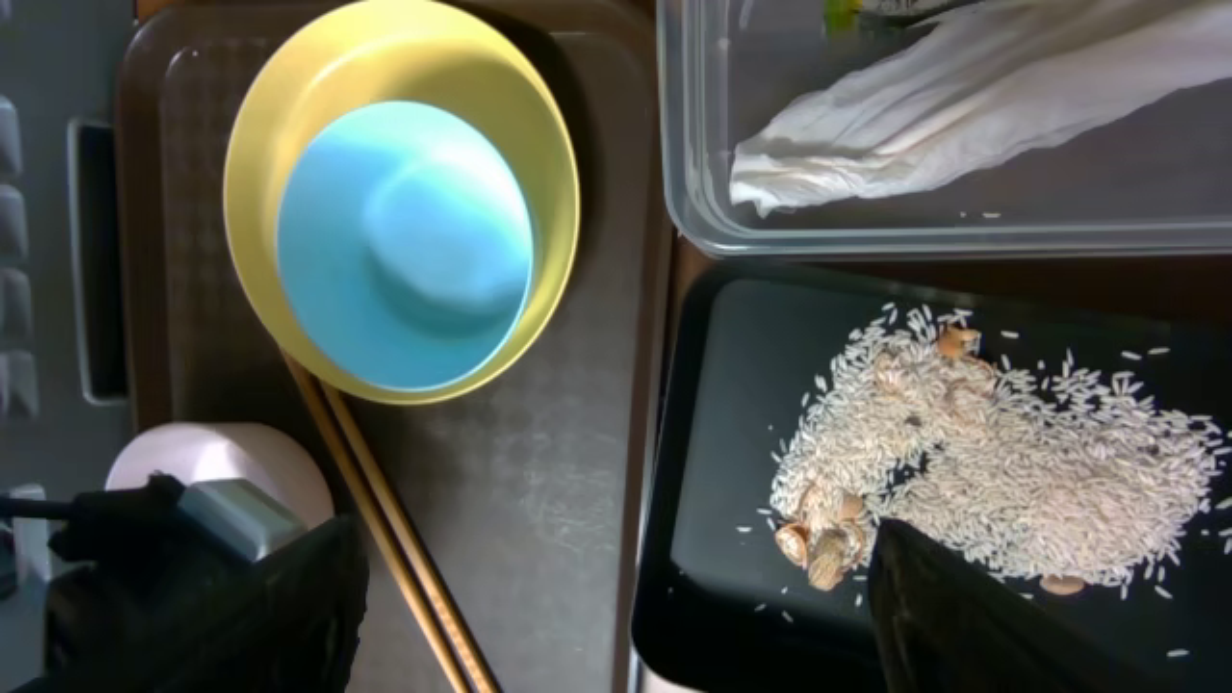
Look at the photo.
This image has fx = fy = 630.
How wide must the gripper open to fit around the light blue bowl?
4.4 inches
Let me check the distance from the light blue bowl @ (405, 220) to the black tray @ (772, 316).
7.2 inches
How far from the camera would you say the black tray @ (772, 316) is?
10.9 inches
